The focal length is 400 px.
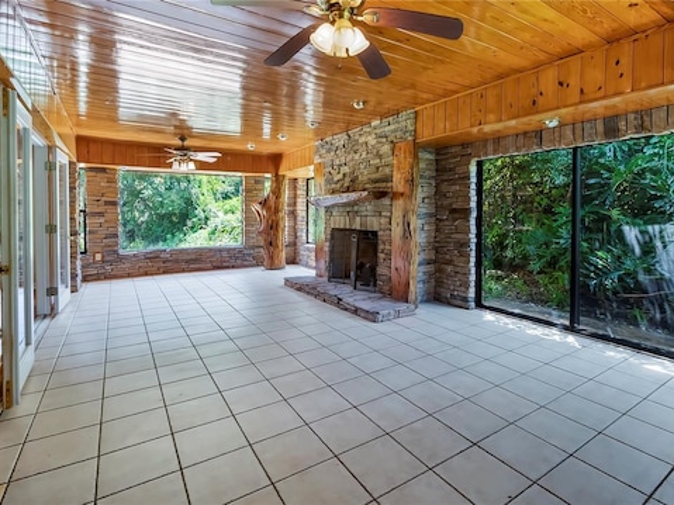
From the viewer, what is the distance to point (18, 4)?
245cm

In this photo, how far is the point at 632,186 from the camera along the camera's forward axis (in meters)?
3.44

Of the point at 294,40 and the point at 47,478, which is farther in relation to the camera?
the point at 294,40

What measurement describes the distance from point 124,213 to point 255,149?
9.27 feet

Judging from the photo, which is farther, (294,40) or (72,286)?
(72,286)

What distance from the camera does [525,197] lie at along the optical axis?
14.2 feet

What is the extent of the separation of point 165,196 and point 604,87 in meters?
7.99

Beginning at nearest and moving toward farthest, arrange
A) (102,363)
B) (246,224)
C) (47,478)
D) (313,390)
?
1. (47,478)
2. (313,390)
3. (102,363)
4. (246,224)

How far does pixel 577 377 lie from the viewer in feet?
8.94

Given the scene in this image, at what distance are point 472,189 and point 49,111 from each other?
4401 mm

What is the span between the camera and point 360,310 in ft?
14.6

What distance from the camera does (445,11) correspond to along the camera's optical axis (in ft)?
7.88

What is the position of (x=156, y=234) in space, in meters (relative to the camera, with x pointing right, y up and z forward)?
(-3.69, 0.38, 8.41)

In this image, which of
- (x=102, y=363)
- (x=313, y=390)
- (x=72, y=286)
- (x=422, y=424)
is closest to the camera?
(x=422, y=424)

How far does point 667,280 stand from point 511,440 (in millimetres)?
2454

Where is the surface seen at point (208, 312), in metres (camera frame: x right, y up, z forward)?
(-1.48, -0.71, 4.74)

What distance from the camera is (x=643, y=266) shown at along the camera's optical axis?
11.2ft

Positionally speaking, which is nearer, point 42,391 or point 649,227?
point 42,391

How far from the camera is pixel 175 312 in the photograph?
15.6 feet

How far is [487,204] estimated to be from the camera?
4687 millimetres

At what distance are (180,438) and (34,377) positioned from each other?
1.53 metres

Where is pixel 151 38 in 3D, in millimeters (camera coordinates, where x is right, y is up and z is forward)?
(-1319, 1530, 2919)

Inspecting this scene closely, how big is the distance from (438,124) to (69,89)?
12.3 feet
